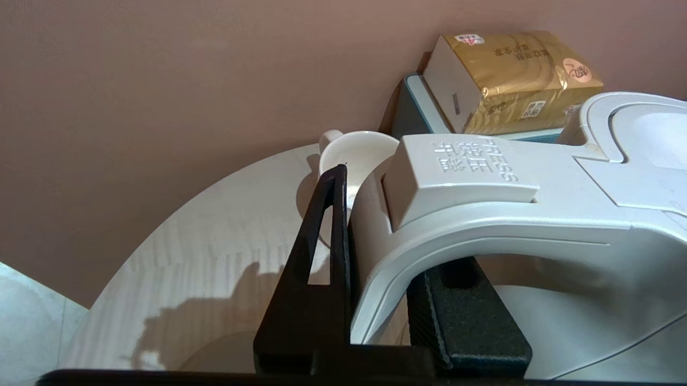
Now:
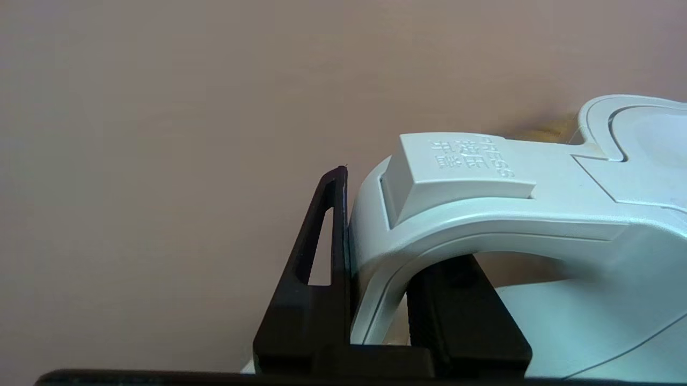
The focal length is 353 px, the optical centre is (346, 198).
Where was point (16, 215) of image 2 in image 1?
out of view
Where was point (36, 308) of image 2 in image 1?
out of view
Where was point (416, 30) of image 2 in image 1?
out of view
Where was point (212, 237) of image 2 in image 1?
[201, 37]
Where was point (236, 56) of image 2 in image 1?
out of view
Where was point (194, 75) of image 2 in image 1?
out of view
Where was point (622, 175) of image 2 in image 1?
moved
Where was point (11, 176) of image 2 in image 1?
out of view
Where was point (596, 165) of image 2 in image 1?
moved
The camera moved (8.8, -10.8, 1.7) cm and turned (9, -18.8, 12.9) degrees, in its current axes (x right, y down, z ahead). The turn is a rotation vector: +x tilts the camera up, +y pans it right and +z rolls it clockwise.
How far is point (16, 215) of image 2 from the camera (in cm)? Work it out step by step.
Same point in image 1: out of view, so can't triangulate
Depth: about 27.4 cm
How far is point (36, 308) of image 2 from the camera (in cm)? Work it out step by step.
Same point in image 1: out of view, so can't triangulate
Depth: about 35.5 cm
